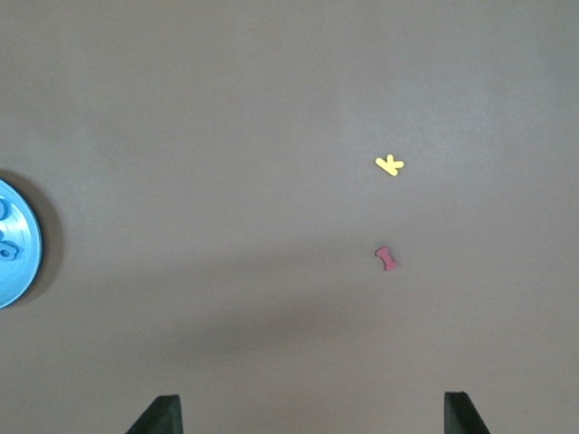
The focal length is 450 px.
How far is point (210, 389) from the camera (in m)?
0.638
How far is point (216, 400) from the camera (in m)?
0.640
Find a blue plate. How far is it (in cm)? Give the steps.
Position in the image: (7, 235)
Edge pixels: (7, 184), (7, 305)
Apparent size = 305 - 184 = 121 px
Real size: about 16.5 cm
Depth = focal length * real size / apparent size = 450 * 16.5 / 121 = 61.4 cm
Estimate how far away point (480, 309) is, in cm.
61.3
